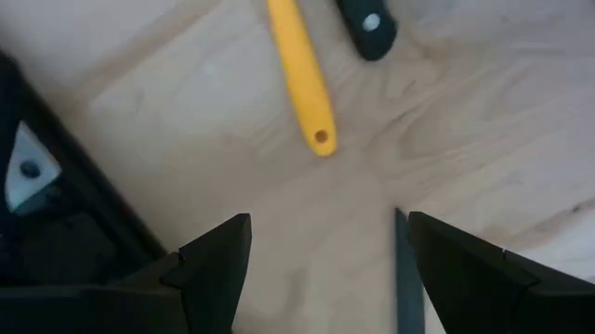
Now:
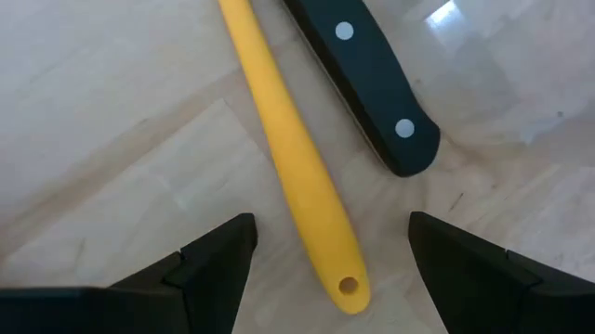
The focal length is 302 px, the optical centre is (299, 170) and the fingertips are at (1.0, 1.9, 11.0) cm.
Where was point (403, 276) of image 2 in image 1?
[363, 138]
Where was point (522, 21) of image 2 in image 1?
out of view
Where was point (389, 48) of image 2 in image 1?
out of view
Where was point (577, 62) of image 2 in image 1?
out of view
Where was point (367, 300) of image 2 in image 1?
[334, 147]
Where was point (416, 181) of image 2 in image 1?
[382, 69]
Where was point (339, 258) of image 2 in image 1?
[319, 114]
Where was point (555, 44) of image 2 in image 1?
out of view
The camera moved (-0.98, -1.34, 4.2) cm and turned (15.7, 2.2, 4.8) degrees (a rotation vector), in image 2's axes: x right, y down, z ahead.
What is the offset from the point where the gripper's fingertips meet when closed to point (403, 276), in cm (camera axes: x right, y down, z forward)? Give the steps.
Same point in image 1: (363, 138)
Lens distortion: small
Corrected for the turn = (363, 138) rotated by (-15.7, -2.2, -4.8) degrees = (352, 216)
Shift in y = 216 − 276 = -60 px
Pixels from centre = 216 − 170 = 46 px
Depth = (focal length × move down − pixels from centre × move ahead) ÷ shift = (302 × (-1.34) − 46 × 4.2) ÷ (-60) = (-404.68 − 193.2) ÷ (-60) = -597.88 ÷ (-60) = 10.0 cm
Right of the camera = (x − centre x) × depth ÷ focal length = (403 − 299) × 10.0 ÷ 302 = 3.4 cm
Down from the camera = (y − centre y) × depth ÷ focal length = (276 − 170) × 10.0 ÷ 302 = 3.5 cm
Offset = (right, down, depth) − fingertips = (3.4, 3.5, 10.0) − (1.0, 1.9, 11.0) = (2.4, 1.6, -1.0) cm
Would closing now pinch that exact spot? maybe
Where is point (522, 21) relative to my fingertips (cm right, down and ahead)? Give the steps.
Same point in image 1: out of view, so can't triangulate
Depth by eye ≈ 9.7 cm
Right of the camera = (x − centre x) × depth ÷ focal length = (522 − 299) × 9.7 ÷ 302 = 7.2 cm
Down from the camera = (y − centre y) × depth ÷ focal length = (21 − 170) × 9.7 ÷ 302 = -4.8 cm
Offset = (right, down, depth) − fingertips = (7.2, -4.8, 9.7) − (1.0, 1.9, 11.0) = (6.2, -6.7, -1.3) cm
Would closing now pinch that exact spot? no
